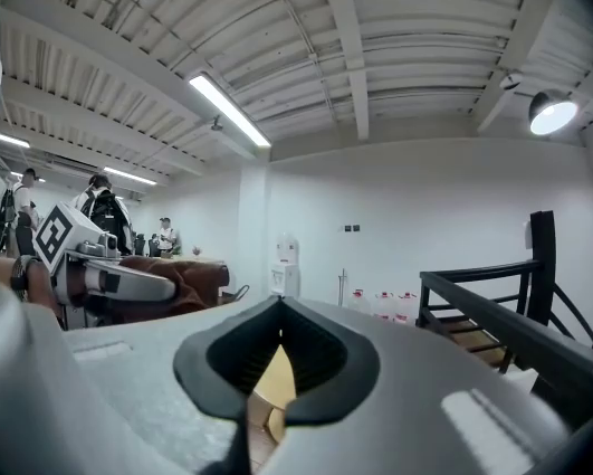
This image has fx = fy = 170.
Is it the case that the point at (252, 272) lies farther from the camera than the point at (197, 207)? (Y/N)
N
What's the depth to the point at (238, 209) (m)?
2.87
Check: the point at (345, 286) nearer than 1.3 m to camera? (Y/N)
N
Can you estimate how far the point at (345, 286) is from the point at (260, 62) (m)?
2.79
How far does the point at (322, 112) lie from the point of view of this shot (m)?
1.86
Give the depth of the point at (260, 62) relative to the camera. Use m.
1.09
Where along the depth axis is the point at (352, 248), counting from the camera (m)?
2.23
